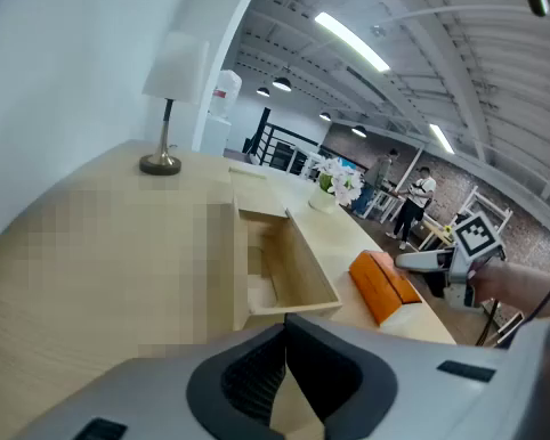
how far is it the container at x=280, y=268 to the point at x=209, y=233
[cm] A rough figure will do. approx 15 cm
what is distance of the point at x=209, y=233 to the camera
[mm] 328 mm from the camera.
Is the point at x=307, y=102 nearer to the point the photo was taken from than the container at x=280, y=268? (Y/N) N.
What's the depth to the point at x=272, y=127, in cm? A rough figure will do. 299 cm from the camera.
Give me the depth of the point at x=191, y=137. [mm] 941 mm from the camera.
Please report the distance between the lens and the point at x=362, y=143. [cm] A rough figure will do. Around 454 cm.
